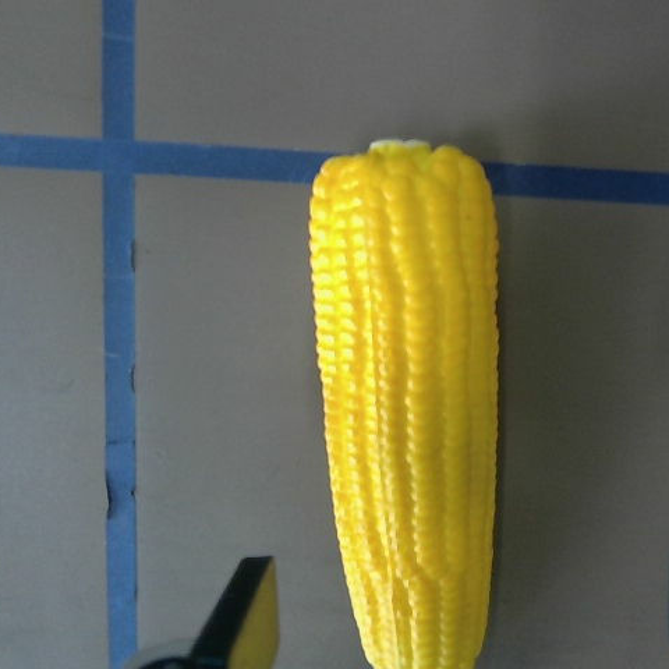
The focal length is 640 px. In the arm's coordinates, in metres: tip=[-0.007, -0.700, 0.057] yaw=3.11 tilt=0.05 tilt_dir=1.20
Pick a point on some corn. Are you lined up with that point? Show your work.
Corn: at (403, 229)
Going straight down, the gripper lands at: (464, 539)
Offset right in the picture ≈ -0.016 m
Offset up in the picture ≈ 0.084 m
Picture right, in the arm's axes = (cos(yaw), sin(yaw)) = (cos(3.11), sin(3.11)) = (-1.000, 0.032)
Picture up, in the arm's axes = (-sin(yaw), cos(yaw)) = (-0.032, -1.000)
Move = offset right × picture right + offset up × picture up = -0.016 × (-1.000, 0.032) + 0.084 × (-0.032, -1.000) = (0.013, -0.085) m
New position = tip + move = (-0.007, -0.700) + (0.013, -0.085) = (0.006, -0.785) m
Length of the move = √(0.013² + (-0.085)²) = 0.086 m
Lined up (within 0.02 m)? 0.086 ≥ 0.02, so no
